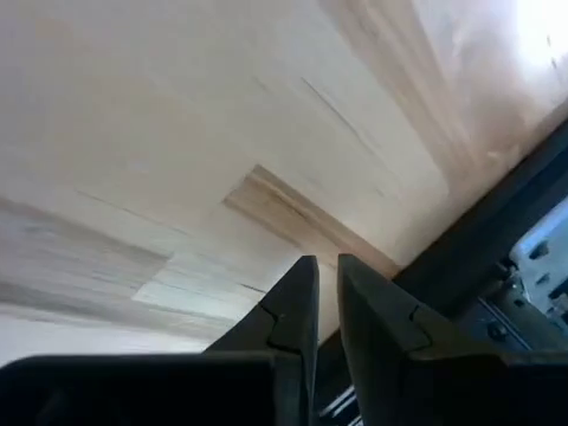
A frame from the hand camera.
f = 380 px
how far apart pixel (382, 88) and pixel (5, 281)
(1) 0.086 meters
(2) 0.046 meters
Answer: 1
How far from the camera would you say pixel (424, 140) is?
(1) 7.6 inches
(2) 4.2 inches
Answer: 2
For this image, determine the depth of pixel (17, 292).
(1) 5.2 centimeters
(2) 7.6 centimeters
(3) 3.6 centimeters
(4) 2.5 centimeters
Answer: 2
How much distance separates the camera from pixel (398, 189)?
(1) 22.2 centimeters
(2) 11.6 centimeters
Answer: 2
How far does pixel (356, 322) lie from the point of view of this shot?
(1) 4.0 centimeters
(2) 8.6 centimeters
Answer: 2
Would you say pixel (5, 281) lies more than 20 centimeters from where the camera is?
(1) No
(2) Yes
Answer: 1
